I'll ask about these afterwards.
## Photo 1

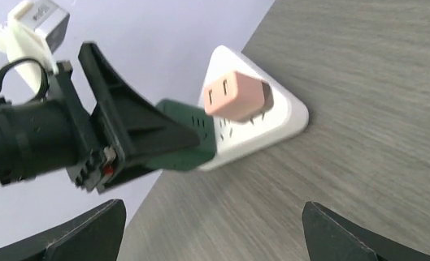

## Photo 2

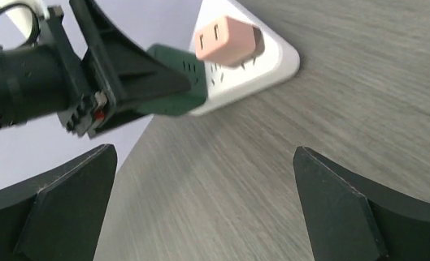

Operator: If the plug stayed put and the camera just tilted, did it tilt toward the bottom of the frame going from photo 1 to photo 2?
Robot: yes
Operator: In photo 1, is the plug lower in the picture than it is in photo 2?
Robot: yes
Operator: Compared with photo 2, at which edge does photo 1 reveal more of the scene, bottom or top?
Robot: top
